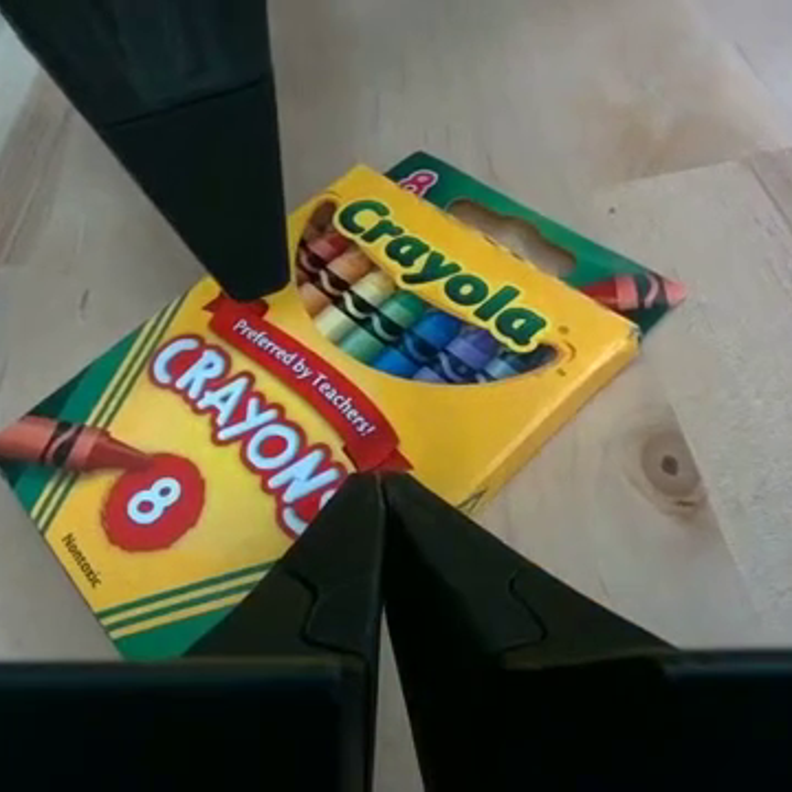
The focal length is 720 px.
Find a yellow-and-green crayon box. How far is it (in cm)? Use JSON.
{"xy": [425, 353], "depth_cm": 11.5}
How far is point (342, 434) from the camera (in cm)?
11.1
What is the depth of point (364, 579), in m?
0.072
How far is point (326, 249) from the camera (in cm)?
13.2
